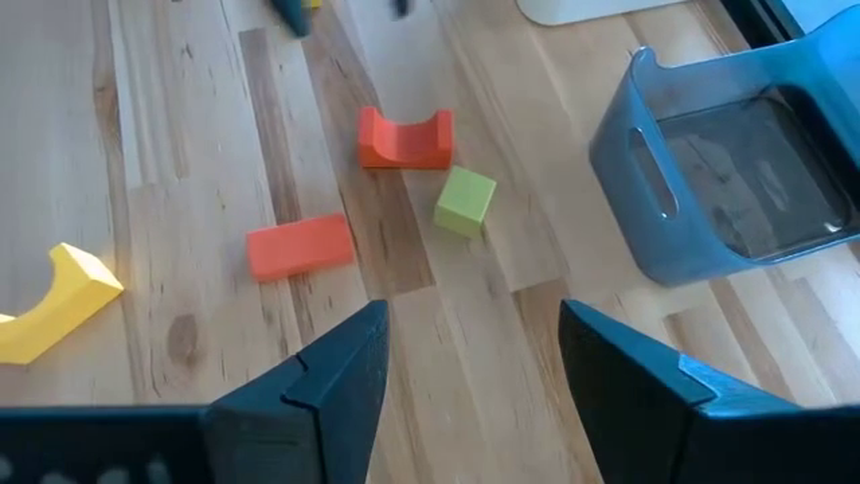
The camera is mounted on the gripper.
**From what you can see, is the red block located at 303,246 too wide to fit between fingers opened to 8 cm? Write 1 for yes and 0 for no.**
0

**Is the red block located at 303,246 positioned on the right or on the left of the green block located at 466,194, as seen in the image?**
left

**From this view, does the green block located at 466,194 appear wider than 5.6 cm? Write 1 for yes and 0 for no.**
0

